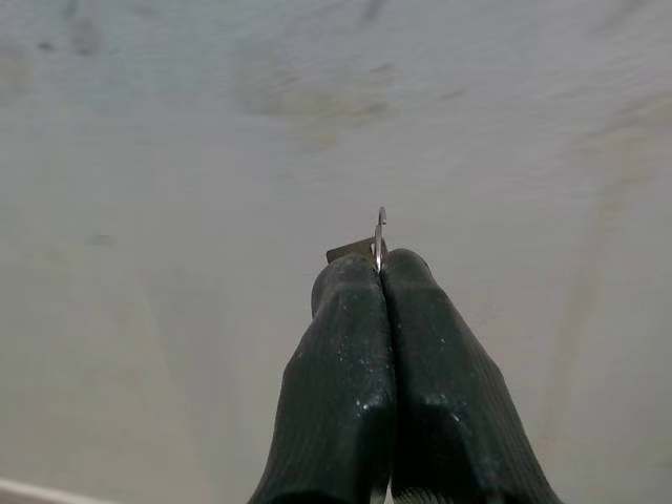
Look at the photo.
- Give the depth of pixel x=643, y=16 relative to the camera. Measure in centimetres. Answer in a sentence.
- Measured from the camera, pixel x=643, y=16 is 27.1 centimeters away.
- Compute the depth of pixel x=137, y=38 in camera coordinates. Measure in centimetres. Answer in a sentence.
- The distance between the lens and pixel x=137, y=38 is 35.2 centimeters.
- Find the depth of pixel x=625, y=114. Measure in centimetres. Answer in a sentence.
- The depth at pixel x=625, y=114 is 30.1 centimeters.
